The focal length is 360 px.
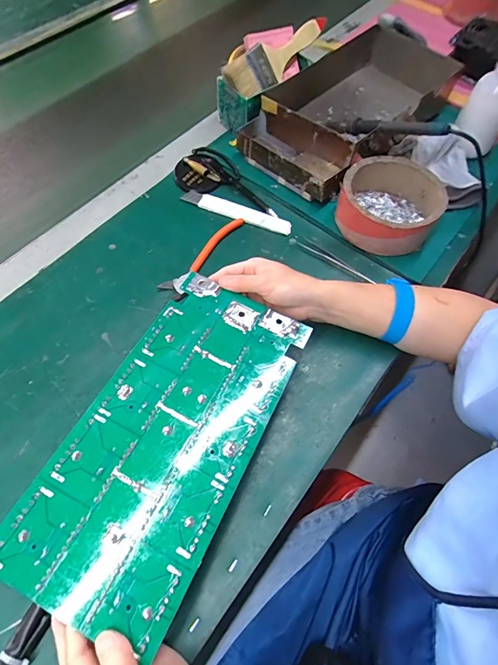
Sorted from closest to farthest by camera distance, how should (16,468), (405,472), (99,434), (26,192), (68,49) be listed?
(99,434)
(16,468)
(26,192)
(68,49)
(405,472)

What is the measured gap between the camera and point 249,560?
0.305 metres

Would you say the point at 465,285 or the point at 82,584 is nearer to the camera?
the point at 82,584

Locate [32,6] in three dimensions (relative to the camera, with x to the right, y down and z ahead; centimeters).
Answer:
(-44.7, -67.4, 74.1)

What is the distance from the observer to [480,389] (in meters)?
0.296

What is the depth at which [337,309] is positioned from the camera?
36.7cm

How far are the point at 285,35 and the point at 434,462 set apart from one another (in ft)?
3.607

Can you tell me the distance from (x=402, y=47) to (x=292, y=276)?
0.489 m

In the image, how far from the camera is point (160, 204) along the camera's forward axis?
49.2cm

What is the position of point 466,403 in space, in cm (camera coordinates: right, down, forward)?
(18.5, 6.1, 30.5)

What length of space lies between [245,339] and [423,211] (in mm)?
312

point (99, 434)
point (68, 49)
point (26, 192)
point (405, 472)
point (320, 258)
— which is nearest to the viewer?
point (99, 434)

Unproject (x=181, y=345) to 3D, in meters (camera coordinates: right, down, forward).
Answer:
(-0.063, 0.012, 0.337)

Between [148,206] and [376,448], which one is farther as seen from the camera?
[376,448]

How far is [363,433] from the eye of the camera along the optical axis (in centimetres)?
108.8

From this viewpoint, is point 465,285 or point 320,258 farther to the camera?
point 465,285

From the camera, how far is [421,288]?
1.233 feet

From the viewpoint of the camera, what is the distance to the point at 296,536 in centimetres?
46.9

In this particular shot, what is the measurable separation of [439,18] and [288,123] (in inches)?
22.83

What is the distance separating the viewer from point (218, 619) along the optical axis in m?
0.285

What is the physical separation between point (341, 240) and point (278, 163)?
134 mm

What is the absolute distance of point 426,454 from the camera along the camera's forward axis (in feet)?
3.533

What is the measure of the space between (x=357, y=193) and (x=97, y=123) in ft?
1.397
